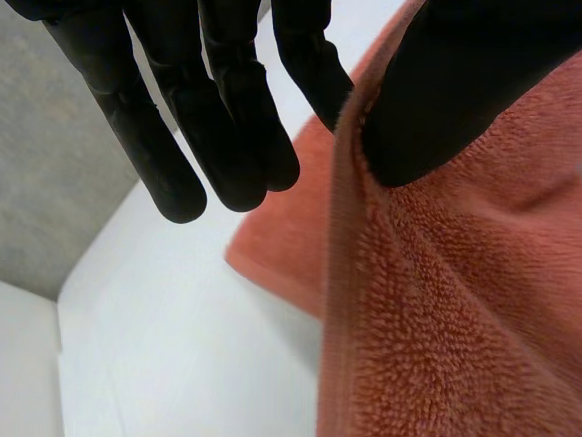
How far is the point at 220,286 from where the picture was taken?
0.331 m

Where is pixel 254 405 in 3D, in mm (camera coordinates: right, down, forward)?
(-23, 117, 245)

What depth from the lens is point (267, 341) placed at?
0.266m

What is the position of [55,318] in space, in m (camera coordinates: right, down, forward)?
(-0.338, 0.144, 0.556)

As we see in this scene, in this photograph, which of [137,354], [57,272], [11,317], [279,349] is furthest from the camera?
[57,272]

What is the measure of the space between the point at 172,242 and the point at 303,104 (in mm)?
205

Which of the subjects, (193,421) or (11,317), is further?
(11,317)

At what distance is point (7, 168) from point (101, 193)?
12.6 centimetres

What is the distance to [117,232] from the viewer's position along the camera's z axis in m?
0.575

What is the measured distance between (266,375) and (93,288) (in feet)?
1.203

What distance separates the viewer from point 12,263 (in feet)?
1.898

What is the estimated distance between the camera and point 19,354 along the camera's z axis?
0.444 metres

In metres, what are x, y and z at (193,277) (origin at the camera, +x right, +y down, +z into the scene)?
(-0.091, 0.055, 0.367)

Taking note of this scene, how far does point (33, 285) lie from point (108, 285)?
207mm

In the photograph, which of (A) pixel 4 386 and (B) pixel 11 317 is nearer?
(A) pixel 4 386

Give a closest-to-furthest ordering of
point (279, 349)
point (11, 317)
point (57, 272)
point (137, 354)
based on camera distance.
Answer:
point (279, 349)
point (137, 354)
point (11, 317)
point (57, 272)

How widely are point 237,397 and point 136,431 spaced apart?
0.363ft

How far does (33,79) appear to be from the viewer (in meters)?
0.520

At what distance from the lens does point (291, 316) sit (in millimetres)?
265

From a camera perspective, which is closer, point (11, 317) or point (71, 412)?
point (71, 412)

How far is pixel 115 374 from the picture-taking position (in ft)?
1.205

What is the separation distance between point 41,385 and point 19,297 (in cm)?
19.5

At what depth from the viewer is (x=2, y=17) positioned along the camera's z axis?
48.4 centimetres
